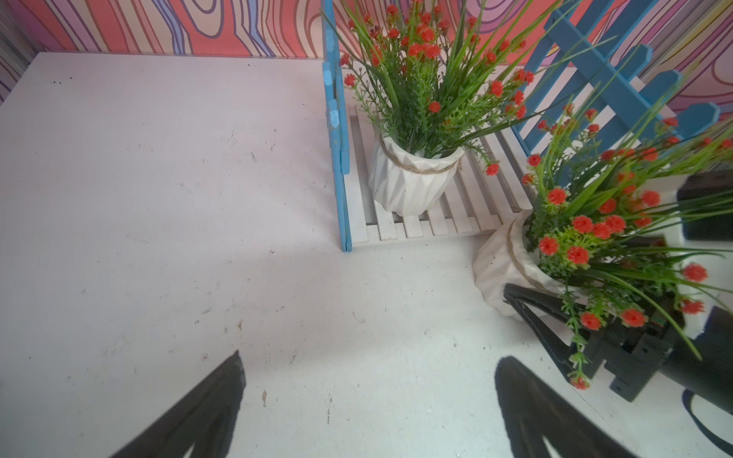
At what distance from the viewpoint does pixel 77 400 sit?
0.668 feet

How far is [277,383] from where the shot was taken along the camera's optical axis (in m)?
0.225

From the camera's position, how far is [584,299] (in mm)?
207

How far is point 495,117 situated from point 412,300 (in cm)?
17.8

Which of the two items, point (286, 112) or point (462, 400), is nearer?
point (462, 400)

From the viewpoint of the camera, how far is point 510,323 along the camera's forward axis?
276mm

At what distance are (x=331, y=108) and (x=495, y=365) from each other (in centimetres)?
27.0

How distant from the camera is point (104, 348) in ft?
0.727

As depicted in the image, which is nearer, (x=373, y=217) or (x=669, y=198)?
(x=669, y=198)

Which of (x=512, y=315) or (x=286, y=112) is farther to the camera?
(x=286, y=112)

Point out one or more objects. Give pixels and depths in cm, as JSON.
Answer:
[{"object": "rack", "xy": [336, 138], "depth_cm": 15.8}]

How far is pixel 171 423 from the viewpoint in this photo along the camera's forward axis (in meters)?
0.065

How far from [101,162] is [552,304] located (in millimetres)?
503

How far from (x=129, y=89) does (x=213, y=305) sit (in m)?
0.341

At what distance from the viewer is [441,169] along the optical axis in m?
0.245

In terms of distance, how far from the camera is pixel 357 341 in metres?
0.248

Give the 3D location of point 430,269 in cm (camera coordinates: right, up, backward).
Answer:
(7.3, -4.7, -29.3)

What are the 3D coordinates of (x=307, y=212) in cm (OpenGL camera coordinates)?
(-7.1, 1.5, -30.8)
